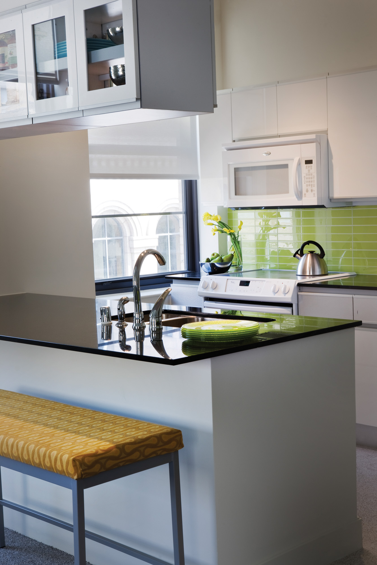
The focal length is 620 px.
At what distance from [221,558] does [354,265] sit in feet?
9.46

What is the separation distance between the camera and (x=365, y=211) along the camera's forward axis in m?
4.40

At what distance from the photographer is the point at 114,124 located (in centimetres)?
268

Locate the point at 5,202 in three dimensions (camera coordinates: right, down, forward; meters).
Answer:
(-1.05, -0.46, 3.53)

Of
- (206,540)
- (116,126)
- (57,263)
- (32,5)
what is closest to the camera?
(206,540)

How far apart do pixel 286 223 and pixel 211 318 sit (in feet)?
6.91

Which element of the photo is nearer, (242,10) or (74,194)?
(74,194)

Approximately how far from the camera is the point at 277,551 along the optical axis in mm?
2264

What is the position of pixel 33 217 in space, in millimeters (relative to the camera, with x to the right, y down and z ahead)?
(-923, -388, 3664)

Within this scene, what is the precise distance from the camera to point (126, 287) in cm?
498

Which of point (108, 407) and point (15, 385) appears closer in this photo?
point (108, 407)

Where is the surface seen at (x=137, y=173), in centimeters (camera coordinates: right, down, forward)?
(-40, -86, 482)

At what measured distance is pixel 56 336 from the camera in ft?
7.68

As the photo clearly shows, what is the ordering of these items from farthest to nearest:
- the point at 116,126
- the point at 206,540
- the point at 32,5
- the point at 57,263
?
the point at 116,126 → the point at 57,263 → the point at 32,5 → the point at 206,540

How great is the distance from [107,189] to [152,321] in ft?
8.73

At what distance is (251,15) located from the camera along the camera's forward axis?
4801mm

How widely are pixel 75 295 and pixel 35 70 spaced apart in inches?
66.8

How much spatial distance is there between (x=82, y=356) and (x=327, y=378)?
3.27 ft

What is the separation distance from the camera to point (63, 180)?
12.5ft

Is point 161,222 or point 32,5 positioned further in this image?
point 161,222

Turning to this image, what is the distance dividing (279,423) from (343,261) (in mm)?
2528

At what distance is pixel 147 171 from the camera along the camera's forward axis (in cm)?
490

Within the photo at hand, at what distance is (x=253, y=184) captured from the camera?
4.55 m
